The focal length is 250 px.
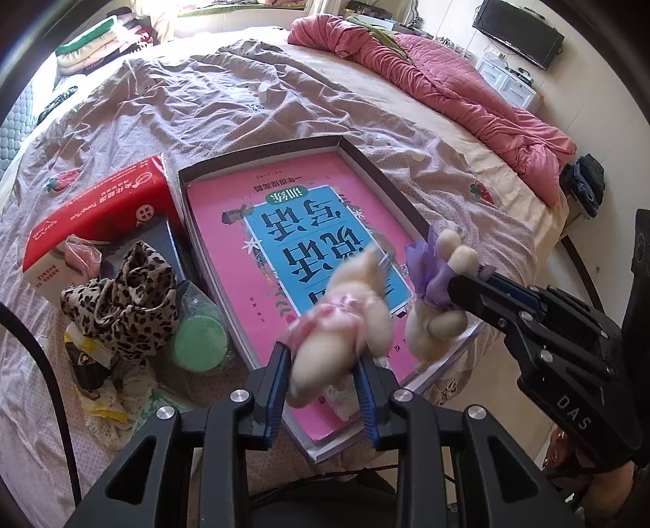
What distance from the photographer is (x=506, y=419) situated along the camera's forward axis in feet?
2.463

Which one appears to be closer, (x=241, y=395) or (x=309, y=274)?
(x=241, y=395)

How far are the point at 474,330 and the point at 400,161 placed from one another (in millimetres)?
266

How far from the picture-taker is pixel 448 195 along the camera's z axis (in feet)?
1.094

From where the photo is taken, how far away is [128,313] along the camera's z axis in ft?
0.359

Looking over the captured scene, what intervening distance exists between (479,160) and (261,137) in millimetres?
502

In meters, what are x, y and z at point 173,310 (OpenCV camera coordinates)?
(-0.085, 0.015, 0.124)

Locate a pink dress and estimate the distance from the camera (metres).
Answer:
(345,313), 0.111 metres

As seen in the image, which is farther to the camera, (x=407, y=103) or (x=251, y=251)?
(x=407, y=103)

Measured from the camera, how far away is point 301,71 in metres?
0.451

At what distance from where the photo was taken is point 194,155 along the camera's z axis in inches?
11.16

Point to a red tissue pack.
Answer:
(98, 215)

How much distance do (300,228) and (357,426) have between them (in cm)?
19.3

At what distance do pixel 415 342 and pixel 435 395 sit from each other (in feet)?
0.393

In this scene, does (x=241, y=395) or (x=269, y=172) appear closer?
(x=241, y=395)

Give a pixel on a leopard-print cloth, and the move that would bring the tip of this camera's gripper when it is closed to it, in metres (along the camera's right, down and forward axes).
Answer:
(126,301), offset (-0.118, -0.025, -0.015)

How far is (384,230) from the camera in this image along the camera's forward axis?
277 mm

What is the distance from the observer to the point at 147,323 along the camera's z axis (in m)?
0.114

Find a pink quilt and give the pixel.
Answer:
[467,89]

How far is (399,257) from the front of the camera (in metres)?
0.265

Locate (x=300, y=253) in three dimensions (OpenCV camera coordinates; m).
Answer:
(-0.021, -0.030, 0.239)

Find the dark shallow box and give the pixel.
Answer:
[366, 167]
